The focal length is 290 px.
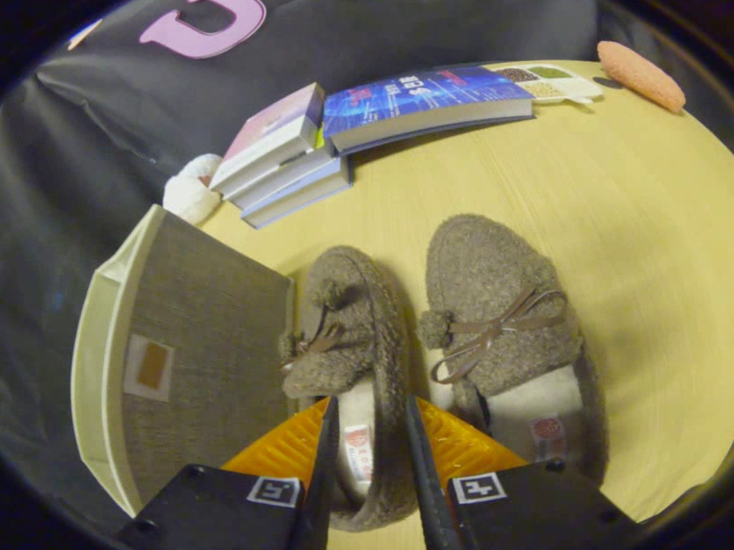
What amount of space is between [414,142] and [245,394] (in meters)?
0.371

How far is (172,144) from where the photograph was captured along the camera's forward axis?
65.2cm

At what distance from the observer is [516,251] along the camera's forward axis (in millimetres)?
155

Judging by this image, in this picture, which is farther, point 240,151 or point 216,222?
point 216,222

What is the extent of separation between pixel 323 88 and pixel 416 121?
449 millimetres

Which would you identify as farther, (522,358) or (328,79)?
(328,79)

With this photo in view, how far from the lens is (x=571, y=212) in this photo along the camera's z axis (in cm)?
21.2

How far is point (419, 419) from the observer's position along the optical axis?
10.9 centimetres

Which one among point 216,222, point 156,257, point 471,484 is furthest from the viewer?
point 216,222

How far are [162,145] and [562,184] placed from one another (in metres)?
0.973

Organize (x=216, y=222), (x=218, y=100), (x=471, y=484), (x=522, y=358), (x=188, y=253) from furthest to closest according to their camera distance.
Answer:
(x=218, y=100), (x=216, y=222), (x=188, y=253), (x=522, y=358), (x=471, y=484)

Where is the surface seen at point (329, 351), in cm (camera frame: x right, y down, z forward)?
(-2.3, 5.3, 17.1)

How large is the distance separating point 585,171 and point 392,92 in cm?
27.2

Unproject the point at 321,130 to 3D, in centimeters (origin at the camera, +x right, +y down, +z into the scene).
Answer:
(-6.0, -21.5, 33.5)

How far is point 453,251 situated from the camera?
7.29 inches

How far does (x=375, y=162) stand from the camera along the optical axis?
355 millimetres

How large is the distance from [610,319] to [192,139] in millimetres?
983

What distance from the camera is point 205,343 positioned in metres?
0.186

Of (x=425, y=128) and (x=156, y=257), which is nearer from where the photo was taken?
(x=156, y=257)

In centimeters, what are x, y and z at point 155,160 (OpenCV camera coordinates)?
(-66.9, -43.0, 68.5)

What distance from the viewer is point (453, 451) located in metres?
0.085

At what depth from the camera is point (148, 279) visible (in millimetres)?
156

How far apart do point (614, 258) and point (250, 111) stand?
32.41 inches
